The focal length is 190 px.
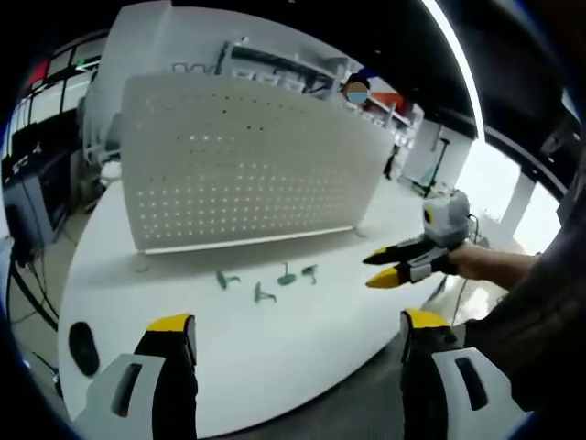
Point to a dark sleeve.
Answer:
(540, 321)

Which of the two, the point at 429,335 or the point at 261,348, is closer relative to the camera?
the point at 429,335

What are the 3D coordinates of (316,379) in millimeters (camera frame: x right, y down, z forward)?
(33, 252, 240)

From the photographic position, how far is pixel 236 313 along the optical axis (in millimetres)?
315

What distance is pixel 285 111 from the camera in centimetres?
33.5

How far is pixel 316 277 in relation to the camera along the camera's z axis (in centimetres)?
44.9

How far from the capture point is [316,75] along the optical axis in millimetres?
2297

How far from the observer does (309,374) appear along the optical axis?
0.247m

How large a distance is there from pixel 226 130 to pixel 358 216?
0.532 m

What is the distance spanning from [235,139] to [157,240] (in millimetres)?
274

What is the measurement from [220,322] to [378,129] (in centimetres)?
61.3

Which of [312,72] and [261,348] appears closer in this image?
[261,348]

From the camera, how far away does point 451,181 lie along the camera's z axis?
399.2cm

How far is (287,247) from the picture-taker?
0.518 metres

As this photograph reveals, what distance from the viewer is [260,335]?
0.960 feet

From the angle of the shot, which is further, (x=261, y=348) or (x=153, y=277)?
(x=153, y=277)

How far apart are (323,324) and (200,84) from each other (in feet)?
1.597

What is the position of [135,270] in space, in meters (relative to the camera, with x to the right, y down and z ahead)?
(-0.339, 0.099, 0.301)
